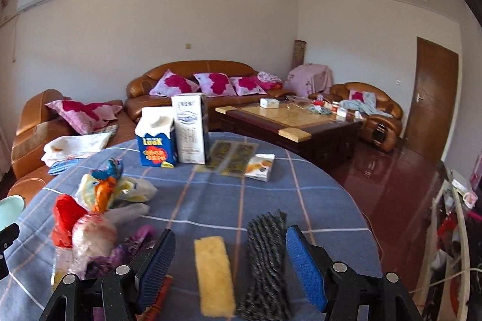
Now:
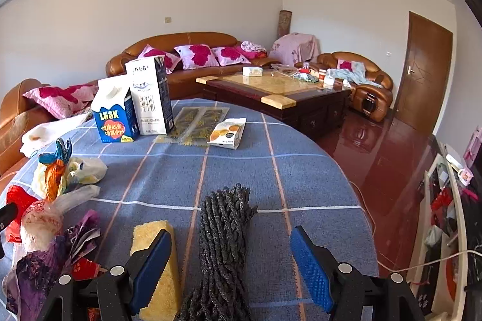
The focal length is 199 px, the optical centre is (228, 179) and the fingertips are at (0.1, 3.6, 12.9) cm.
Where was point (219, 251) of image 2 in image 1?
[267, 258]
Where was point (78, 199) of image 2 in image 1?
[128, 214]
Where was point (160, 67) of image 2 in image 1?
[204, 104]
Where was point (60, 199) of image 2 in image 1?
[111, 213]
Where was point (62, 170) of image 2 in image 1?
[113, 187]
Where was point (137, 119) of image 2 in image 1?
[178, 147]
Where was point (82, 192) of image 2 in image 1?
[132, 209]
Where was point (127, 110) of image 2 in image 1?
[171, 139]
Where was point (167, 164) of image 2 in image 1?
[209, 191]
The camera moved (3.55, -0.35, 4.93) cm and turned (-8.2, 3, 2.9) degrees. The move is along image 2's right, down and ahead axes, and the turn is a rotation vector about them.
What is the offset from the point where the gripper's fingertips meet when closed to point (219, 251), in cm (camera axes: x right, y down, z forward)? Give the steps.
Match in image 1: (267, 258)
Lens distortion: too large to triangulate
Depth by eye ≈ 12.9 cm
Right of the camera ≈ -0.6 cm
Down from the camera ≈ 4.9 cm
Offset = (right, down, depth) − fingertips = (-0.6, 4.9, 12.9) − (0.1, 3.6, 12.9) = (-0.7, 1.3, 0.0) cm
Is that point where the fingertips would close? maybe
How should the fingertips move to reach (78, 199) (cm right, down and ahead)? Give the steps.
Match in image 1: (128, 214)
Lens distortion: too large to triangulate
Depth by eye ≈ 18.3 cm
Right of the camera ≈ -17.7 cm
Down from the camera ≈ 2.3 cm
Offset = (right, down, depth) − fingertips = (-17.7, 2.3, 18.3) − (0.1, 3.6, 12.9) = (-17.8, -1.3, 5.4) cm
Is that point where the fingertips would close? no
